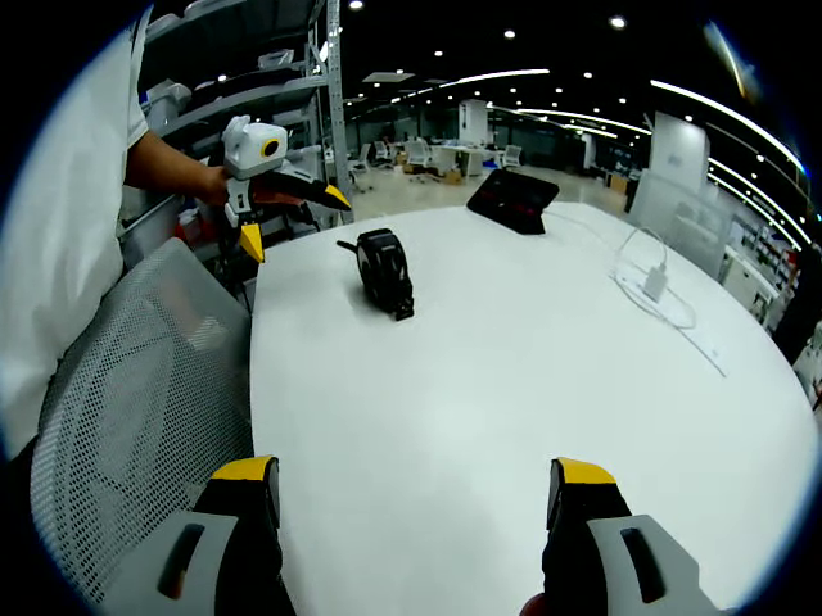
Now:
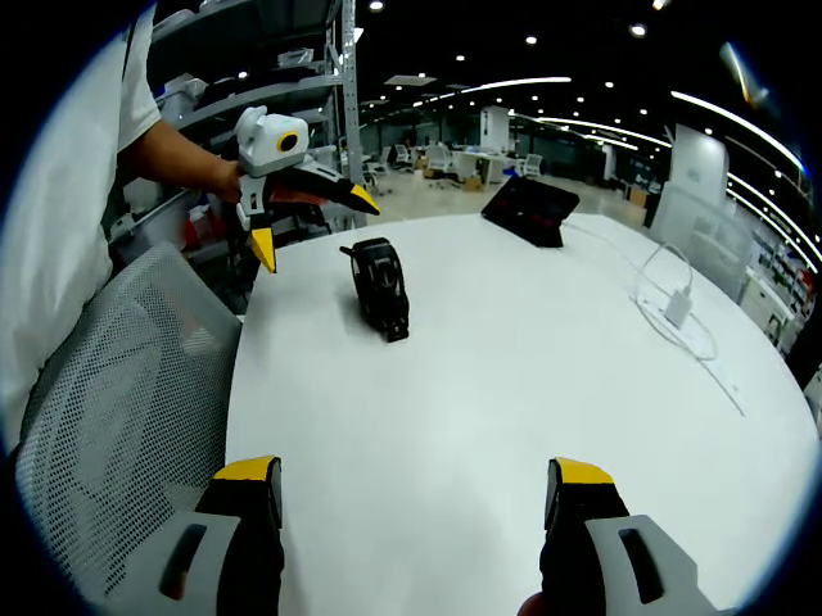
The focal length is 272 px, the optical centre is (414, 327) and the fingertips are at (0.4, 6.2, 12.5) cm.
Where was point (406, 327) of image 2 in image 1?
[412, 307]
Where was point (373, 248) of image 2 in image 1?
[378, 237]
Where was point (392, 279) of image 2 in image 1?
[398, 264]
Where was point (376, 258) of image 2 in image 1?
[383, 246]
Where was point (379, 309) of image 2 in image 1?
[386, 292]
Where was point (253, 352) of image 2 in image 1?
[265, 341]
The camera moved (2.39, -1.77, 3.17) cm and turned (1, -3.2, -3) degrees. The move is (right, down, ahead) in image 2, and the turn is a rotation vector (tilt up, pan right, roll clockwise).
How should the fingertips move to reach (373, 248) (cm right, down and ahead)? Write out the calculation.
Same point in image 1: (378, 237)
Lens distortion: small
Corrected for the turn = (378, 237) rotated by (-1, 3.2, 3) degrees = (398, 241)
Shift in x = 398 - 373 = 25 px
Pixels from centre = 398 - 414 = -16 px
Depth = (focal length · move right - pixels from centre · move ahead) / shift = (272 · 2.39 - (-16) · 3.17) / 25 = (650.08 - (-50.72)) / 25 = 700.8 / 25 = 28.0 cm
Right of the camera ≈ -4.4 cm
Down from the camera ≈ -8.4 cm
From the fingertips = (right, down, depth) - fingertips = (-4.4, -8.4, 28.0) - (0.4, 6.2, 12.5) = (-4.8, -14.6, 15.5) cm
Would the fingertips close on that exact spot? no
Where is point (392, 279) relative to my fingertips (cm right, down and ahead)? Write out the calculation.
Same point in image 1: (398, 264)
Lens distortion: small
Corrected for the turn = (398, 264) rotated by (-1, 3.2, 3) degrees = (416, 269)
Shift in x = 416 - 392 = 24 px
Pixels from centre = 416 - 414 = 2 px
Depth = (focal length · move right - pixels from centre · move ahead) / shift = (272 · 2.39 - 2 · 3.17) / 24 = (650.08 - 6.34) / 24 = 643.74 / 24 = 26.8 cm
Right of the camera = (x - centre x) · depth / focal length = (392 - 414) · 26.8 / 272 = -2.2 cm
Down from the camera = (y - centre y) · depth / focal length = (279 - 327) · 26.8 / 272 = -4.7 cm
From the fingertips = (right, down, depth) - fingertips = (-2.2, -4.7, 26.8) - (0.4, 6.2, 12.5) = (-2.6, -10.9, 14.3) cm
Would the fingertips close on that exact spot? no
